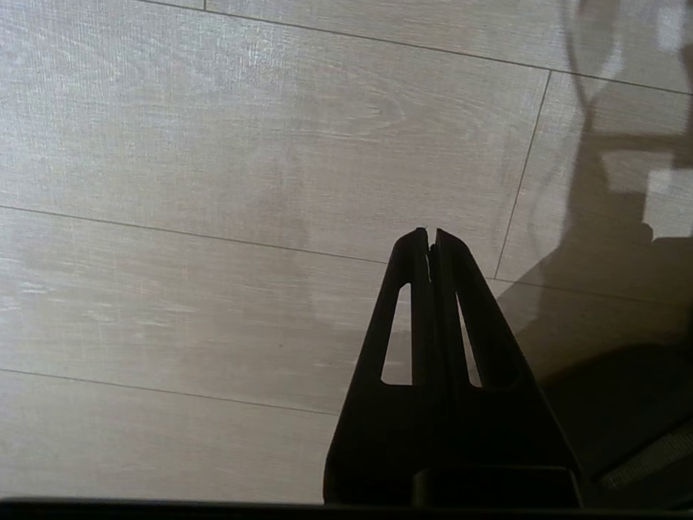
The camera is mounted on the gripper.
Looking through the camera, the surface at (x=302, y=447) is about 0.57 m away.
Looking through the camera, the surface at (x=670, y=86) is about 0.37 m away.
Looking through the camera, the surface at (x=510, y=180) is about 0.42 m away.
